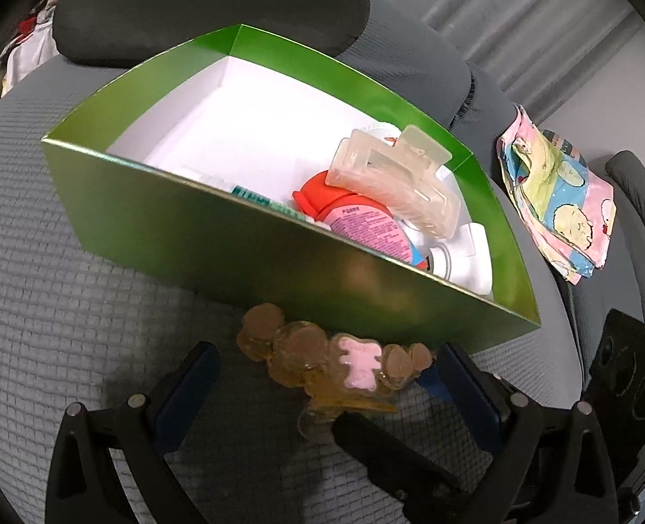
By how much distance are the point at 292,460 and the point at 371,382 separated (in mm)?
54

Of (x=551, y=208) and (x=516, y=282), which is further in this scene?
(x=551, y=208)

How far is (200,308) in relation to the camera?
11.5 cm

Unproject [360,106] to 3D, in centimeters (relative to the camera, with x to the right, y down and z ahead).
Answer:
(3.5, -14.6, 21.7)

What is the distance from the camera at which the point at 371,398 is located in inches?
3.96

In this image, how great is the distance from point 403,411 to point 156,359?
0.446 ft

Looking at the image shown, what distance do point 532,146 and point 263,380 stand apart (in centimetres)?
81.2

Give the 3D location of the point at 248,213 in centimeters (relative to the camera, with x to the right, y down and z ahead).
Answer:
(-2.0, -1.3, 7.0)

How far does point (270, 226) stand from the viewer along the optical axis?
0.07 metres

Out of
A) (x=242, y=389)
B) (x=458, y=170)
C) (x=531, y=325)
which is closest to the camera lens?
(x=242, y=389)

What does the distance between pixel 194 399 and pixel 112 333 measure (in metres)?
0.05

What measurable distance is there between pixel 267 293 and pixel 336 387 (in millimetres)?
49

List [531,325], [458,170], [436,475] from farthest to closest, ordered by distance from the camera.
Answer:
[458,170] > [531,325] > [436,475]

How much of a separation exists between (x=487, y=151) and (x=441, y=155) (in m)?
0.55

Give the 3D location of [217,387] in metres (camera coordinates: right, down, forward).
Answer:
(-0.047, 0.055, 0.101)

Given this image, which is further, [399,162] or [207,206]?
[399,162]

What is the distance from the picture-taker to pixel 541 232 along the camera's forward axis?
587 mm

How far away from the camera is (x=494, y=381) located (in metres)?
0.07

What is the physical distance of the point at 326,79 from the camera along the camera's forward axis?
0.646 feet

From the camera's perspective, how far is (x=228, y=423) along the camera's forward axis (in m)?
0.09

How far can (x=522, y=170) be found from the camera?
515 millimetres

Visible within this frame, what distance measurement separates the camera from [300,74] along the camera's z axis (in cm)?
19.5

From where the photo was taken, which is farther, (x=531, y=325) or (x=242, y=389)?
(x=531, y=325)
